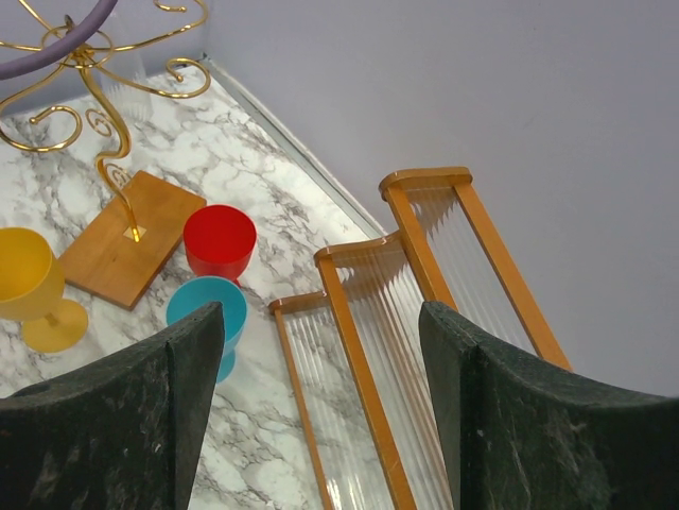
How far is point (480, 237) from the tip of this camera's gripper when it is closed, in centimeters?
31.4

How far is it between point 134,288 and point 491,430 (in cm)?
58.5

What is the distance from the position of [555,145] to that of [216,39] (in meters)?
0.71

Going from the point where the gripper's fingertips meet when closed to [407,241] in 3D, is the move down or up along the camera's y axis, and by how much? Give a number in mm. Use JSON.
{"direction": "up", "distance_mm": 33}

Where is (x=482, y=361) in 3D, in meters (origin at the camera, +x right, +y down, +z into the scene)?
(0.031, 0.023, 0.091)

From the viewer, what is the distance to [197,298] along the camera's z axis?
0.46m

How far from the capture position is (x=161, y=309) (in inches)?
23.28

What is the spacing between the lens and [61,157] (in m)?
0.67

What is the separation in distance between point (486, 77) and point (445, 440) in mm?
498

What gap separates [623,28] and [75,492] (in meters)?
0.52

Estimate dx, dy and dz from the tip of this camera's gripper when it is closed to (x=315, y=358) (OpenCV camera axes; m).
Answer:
(-0.031, 0.131, 0.466)

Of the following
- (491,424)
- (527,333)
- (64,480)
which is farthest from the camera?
(527,333)

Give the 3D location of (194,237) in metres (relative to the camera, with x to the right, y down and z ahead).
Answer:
(-0.174, -0.023, 0.494)

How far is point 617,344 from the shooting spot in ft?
1.84

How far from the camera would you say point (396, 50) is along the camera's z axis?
0.58 metres

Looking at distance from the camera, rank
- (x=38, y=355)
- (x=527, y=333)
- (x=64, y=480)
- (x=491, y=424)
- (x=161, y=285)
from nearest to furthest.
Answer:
(x=64, y=480) → (x=491, y=424) → (x=527, y=333) → (x=38, y=355) → (x=161, y=285)

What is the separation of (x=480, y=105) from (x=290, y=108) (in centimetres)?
40.1

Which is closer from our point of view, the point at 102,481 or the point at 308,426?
the point at 102,481

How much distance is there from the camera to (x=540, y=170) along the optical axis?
0.52 m

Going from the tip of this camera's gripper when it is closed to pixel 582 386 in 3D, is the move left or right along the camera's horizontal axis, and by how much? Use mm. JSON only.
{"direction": "right", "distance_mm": 49}

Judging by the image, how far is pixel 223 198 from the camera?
71.6 centimetres

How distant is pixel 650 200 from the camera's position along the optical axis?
1.467 feet

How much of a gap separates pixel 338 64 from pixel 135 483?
0.69 meters

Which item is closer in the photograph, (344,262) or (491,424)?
(491,424)

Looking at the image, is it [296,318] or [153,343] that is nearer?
[153,343]

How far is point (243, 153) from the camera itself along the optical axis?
779mm

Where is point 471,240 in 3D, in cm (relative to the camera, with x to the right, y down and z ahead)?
(13.6, -1.7, 43.6)
